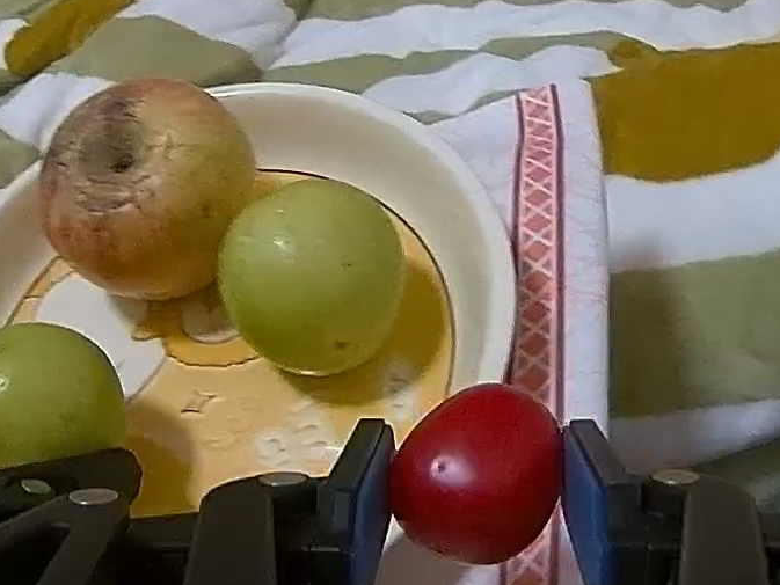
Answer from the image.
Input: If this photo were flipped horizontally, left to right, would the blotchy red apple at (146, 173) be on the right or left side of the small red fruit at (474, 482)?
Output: right
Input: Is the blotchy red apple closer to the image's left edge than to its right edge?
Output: yes
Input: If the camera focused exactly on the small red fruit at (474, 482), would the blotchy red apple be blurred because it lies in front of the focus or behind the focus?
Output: behind the focus
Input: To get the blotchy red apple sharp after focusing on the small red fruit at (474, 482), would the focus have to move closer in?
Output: no
